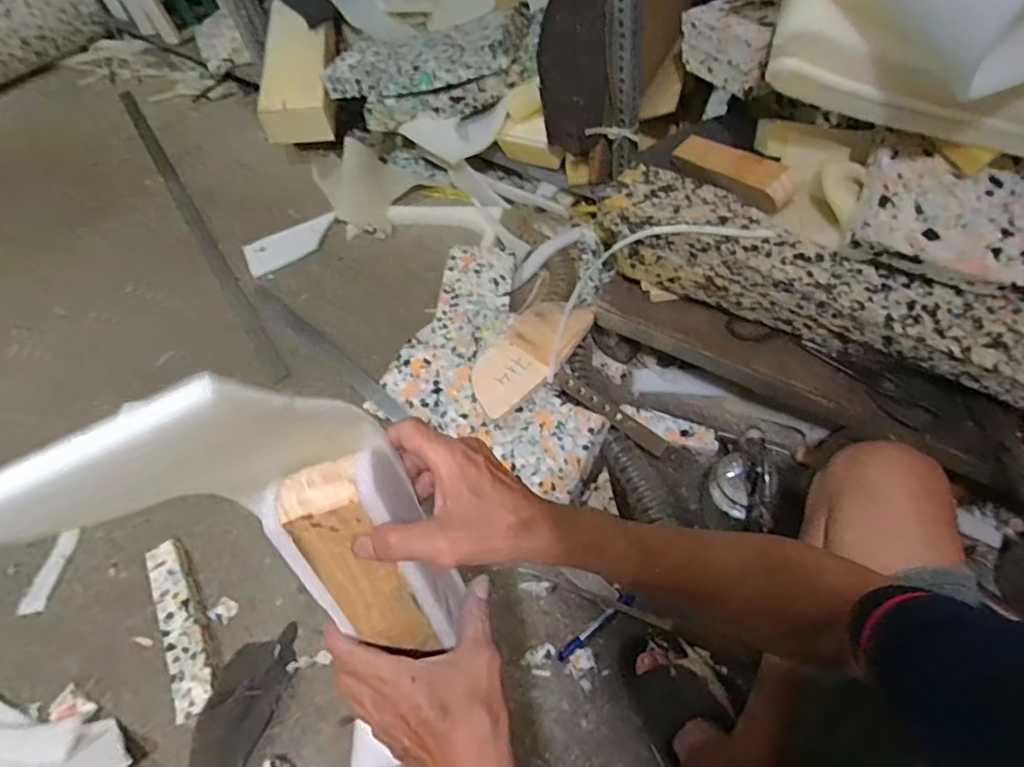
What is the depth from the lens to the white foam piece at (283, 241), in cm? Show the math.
Opposite edges: (244, 257), (336, 219)
Physical size across the line of sight ≈ 23.8 cm
Size in the image = √((336 − 244)² + (257 − 219)²) = 100 px
Focal length ≈ 580 px
Distance from the camera = focal length × physical size ÷ size in the image = 580 × 23.8 ÷ 100 = 138.0 cm
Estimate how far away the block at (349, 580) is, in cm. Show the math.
Opposite edges: (310, 466), (398, 651)
Physical size across the line of sight ≈ 13.8 cm
Size in the image = √((398 − 310)² + (651 − 466)²) = 205 px
Distance from the camera = focal length × physical size ÷ size in the image = 580 × 13.8 ÷ 205 = 39.0 cm
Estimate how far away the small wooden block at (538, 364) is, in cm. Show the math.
Opposite edges: (484, 413), (589, 307)
Physical size across the line of sight ≈ 26.2 cm
Size in the image = √((589 − 484)² + (413 − 307)²) = 149 px
Distance from the camera = focal length × physical size ÷ size in the image = 580 × 26.2 ÷ 149 = 102.0 cm
